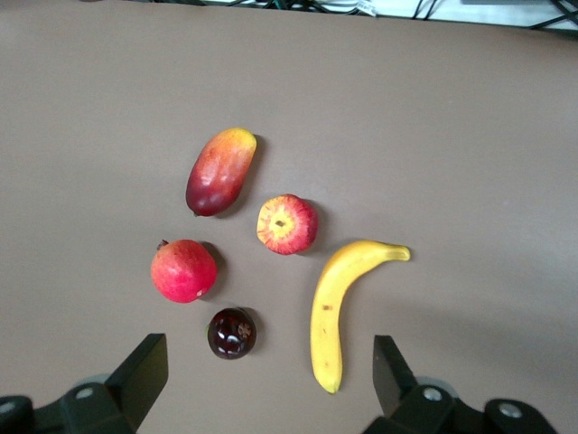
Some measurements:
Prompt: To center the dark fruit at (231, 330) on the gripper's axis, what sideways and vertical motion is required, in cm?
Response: Left by 6 cm; down by 9 cm

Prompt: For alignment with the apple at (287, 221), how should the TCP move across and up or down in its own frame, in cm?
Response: Right by 1 cm; up by 4 cm

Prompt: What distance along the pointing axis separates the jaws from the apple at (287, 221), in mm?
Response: 224 mm

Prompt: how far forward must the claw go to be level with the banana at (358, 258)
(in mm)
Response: 228 mm

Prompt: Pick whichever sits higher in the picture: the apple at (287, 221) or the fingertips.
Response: The apple at (287, 221)

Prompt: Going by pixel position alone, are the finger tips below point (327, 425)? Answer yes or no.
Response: No

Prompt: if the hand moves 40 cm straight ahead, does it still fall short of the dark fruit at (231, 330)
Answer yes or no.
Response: No

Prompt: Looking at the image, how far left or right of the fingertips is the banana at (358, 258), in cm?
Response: Right by 8 cm

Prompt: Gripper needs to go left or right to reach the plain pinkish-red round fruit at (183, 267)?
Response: Left

